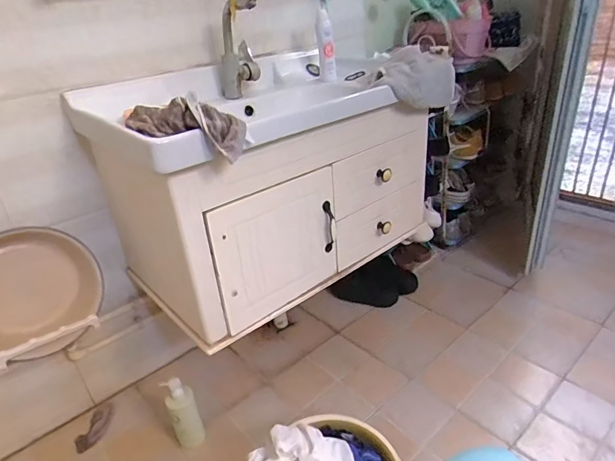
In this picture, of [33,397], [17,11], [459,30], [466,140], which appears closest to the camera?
[17,11]

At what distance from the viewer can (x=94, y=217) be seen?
1106 millimetres

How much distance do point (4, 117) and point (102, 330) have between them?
614mm

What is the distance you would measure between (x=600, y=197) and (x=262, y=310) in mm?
1835

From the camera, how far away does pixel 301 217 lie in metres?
0.985

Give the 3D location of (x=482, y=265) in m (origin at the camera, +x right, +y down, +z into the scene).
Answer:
(0.737, 0.146, 1.825)

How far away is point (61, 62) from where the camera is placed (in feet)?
3.157

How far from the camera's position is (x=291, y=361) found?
1.451 meters

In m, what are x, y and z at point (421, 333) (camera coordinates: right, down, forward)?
(0.388, 0.351, 1.474)

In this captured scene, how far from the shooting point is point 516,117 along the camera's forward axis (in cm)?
178.3

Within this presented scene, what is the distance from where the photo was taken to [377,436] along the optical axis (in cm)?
99.2

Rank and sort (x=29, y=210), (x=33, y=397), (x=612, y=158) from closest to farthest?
(x=29, y=210), (x=33, y=397), (x=612, y=158)

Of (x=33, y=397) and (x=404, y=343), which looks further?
(x=404, y=343)

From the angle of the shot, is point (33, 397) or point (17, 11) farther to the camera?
point (33, 397)

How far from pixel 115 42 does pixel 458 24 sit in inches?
41.19

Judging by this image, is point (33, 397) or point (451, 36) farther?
point (451, 36)

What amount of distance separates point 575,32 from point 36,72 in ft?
4.335

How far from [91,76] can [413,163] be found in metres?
0.827

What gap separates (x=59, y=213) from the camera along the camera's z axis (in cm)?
106.2

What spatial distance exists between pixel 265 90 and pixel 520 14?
1021 mm

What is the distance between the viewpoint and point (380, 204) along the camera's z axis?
1172 mm

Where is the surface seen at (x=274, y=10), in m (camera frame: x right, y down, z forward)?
(-0.097, -0.655, 1.288)

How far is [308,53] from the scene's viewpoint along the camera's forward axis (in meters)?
1.350
